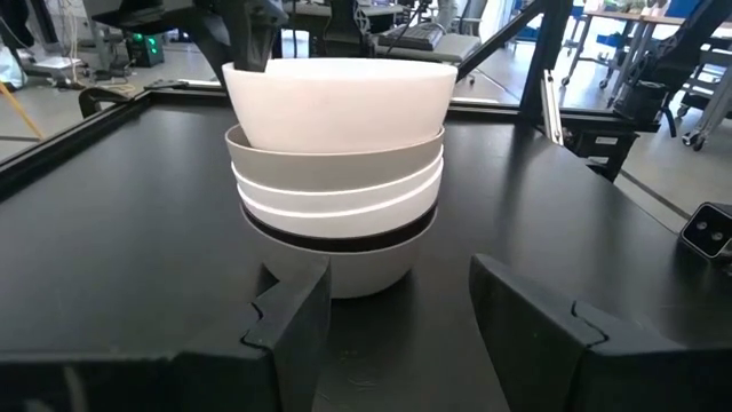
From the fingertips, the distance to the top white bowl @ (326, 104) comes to 4.4 inches.
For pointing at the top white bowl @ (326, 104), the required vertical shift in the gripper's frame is up.
